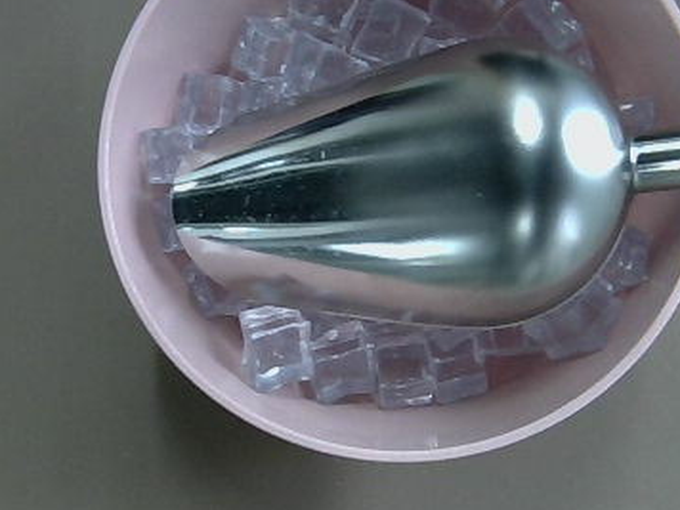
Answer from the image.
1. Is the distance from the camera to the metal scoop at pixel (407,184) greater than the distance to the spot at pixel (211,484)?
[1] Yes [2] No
2
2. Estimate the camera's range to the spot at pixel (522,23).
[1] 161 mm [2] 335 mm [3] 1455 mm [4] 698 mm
2
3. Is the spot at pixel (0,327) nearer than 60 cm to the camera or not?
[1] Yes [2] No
1
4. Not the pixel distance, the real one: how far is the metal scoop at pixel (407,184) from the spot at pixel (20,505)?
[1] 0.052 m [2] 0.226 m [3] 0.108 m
2
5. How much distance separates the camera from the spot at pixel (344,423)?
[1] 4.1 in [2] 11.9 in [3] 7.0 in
2
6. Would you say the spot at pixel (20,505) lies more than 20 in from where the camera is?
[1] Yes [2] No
2
